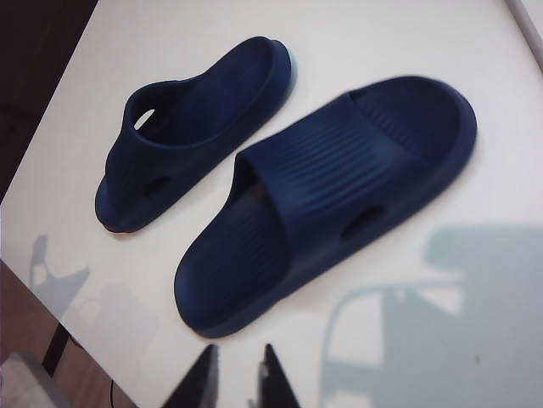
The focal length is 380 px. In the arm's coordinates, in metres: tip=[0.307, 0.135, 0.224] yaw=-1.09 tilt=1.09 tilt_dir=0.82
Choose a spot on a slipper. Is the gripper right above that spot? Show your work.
Slipper: pixel (321, 187)
Going straight down, the gripper lands at: (430, 377)
Offset right in the image ≈ -0.037 m
Offset up in the image ≈ 0.109 m
Image right, in the arm's axes = (cos(yaw), sin(yaw)) = (cos(-1.09), sin(-1.09)) = (0.462, -0.887)
Image up, in the arm's axes = (-sin(yaw), cos(yaw)) = (0.887, 0.462)
Move = offset right · image right + offset up · image up = -0.037 · (0.462, -0.887) + 0.109 · (0.887, 0.462) = (0.080, 0.083) m
New position = tip + move = (0.307, 0.135) + (0.080, 0.083) = (0.387, 0.218) m
Length of the move = √(0.080² + 0.083²) = 0.115 m
Lined up (within 0.02 m)? 0.115 ≥ 0.02, so no
